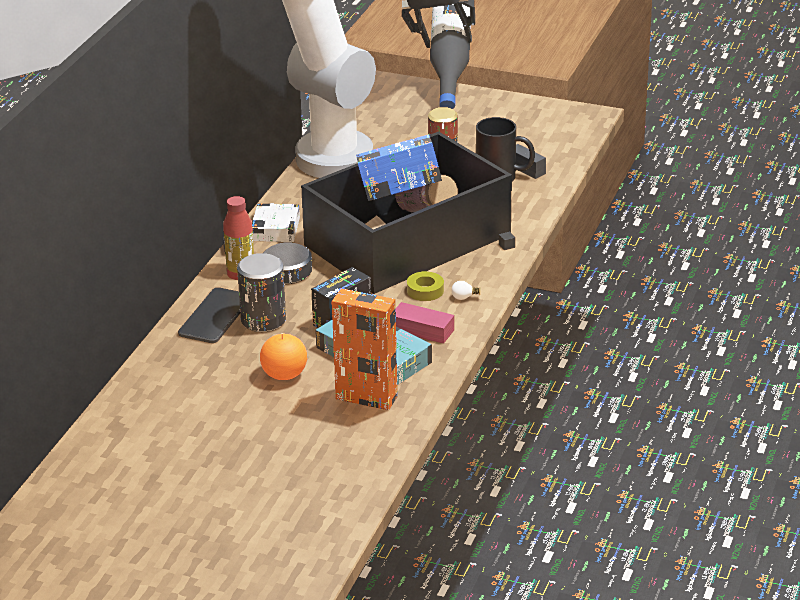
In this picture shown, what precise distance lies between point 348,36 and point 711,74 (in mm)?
1373

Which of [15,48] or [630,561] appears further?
[15,48]

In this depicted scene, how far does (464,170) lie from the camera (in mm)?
3604

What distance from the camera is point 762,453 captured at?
4.105 m

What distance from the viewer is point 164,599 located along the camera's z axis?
2.793 meters

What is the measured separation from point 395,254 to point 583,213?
1.334 m

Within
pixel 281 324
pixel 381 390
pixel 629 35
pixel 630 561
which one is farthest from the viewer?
pixel 629 35

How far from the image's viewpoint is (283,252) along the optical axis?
346.8 centimetres

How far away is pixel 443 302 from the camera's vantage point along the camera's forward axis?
3.396 metres

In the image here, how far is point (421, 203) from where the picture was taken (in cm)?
353.3

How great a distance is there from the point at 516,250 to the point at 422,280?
0.196 metres

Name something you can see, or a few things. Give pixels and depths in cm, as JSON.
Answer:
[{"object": "bulb", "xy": [464, 290], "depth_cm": 338.2}, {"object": "box", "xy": [365, 348], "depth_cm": 309.7}]

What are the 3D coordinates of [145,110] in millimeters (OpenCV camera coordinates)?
(-439, -327, 3537)

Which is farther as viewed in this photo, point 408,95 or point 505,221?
point 408,95

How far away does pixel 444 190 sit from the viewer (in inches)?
138.64

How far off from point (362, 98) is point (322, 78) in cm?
9.5

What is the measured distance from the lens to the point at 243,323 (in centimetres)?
333.7

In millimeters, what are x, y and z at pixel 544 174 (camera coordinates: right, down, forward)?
(264, -229, 3744)
